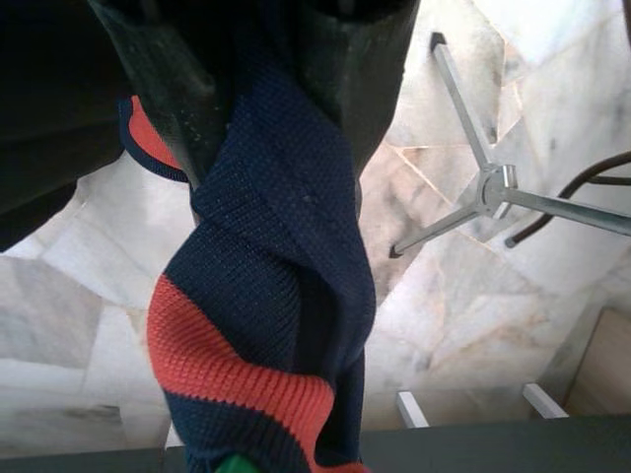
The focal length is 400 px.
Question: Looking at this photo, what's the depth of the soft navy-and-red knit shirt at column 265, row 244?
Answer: 6.0 cm.

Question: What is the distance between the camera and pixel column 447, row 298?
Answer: 95.4 cm.

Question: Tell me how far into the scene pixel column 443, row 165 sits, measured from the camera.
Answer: 83.4 cm.

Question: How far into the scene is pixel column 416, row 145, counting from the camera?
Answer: 80.9 cm.

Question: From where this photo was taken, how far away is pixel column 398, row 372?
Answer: 100.4 cm.

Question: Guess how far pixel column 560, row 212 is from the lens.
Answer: 47.7 cm.

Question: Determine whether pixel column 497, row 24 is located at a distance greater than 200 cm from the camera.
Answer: Nope.

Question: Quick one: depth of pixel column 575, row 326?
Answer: 105.7 cm.

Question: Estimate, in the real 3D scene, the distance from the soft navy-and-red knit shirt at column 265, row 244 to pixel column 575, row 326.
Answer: 125.0 cm.

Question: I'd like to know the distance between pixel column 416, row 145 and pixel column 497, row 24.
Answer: 27.4 cm.

